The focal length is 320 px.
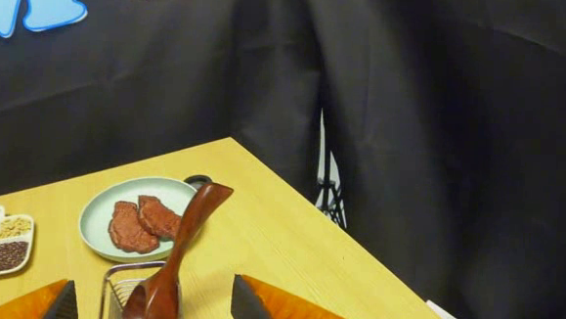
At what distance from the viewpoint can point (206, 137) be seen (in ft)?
2.58

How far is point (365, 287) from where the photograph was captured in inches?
14.56

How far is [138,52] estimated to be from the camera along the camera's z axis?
605 mm

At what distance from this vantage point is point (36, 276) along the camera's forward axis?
1.004 feet

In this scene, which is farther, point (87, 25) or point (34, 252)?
point (87, 25)

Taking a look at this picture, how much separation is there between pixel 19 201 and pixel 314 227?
21.60 inches

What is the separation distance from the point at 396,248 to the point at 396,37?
570 millimetres

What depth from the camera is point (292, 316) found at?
109mm

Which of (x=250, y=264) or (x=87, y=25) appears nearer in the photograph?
(x=250, y=264)

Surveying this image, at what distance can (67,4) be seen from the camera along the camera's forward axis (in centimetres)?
46.9

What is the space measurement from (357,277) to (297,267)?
3.29 inches

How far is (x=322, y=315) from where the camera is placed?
0.11 meters

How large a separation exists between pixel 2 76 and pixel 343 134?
807 mm

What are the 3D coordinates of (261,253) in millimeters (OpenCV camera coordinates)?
(-22, 143, 414)

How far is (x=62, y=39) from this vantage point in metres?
0.49

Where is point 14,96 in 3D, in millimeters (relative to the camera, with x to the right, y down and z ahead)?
(-538, -155, 461)

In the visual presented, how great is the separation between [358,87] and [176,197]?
506 millimetres

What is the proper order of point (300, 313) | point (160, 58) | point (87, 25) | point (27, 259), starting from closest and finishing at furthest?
point (300, 313) < point (27, 259) < point (87, 25) < point (160, 58)

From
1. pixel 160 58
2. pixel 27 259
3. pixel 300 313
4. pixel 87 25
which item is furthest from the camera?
pixel 160 58

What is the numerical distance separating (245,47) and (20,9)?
0.55m

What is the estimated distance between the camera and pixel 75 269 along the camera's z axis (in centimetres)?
33.7

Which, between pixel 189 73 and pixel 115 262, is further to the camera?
pixel 189 73

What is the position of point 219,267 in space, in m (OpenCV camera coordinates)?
(-0.073, 0.159, 0.384)
